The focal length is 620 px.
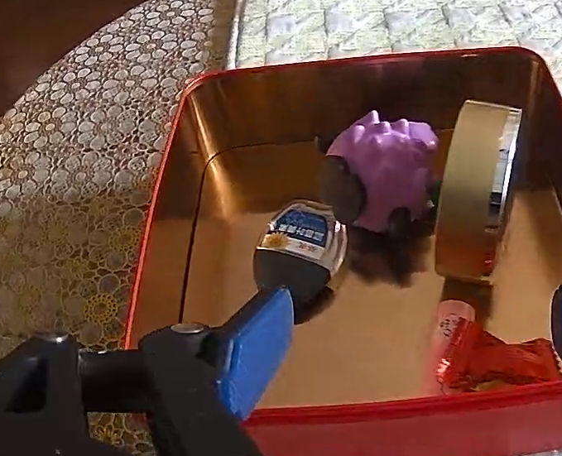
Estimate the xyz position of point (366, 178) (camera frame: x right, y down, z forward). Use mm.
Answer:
(37, -22, 271)

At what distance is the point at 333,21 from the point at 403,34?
0.05m

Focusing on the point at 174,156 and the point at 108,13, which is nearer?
the point at 174,156

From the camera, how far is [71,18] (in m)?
1.54

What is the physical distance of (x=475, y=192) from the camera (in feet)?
0.72

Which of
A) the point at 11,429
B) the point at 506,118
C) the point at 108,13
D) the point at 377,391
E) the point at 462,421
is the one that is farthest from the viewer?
the point at 108,13

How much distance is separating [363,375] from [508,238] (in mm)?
98

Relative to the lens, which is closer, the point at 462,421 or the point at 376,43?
the point at 462,421

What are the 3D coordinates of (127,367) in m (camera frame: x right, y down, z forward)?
(-0.026, 0.023, 0.098)

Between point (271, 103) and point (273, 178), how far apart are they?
0.135 feet

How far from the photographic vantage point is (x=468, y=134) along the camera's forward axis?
22.3cm

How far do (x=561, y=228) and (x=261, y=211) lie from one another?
0.15 metres

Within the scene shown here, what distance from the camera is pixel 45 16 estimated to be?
158.0cm

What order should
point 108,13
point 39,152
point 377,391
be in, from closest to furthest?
point 377,391, point 39,152, point 108,13

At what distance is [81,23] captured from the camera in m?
1.51

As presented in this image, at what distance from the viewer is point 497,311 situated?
263 millimetres

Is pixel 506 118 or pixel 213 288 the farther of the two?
pixel 213 288

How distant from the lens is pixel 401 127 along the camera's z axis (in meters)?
0.27

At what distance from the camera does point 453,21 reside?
412 mm

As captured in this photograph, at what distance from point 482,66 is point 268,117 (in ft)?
0.38

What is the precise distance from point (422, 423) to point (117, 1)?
1.58 m

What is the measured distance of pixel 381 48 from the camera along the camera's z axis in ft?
1.33

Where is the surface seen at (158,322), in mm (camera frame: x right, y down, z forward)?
(-51, 39, 249)
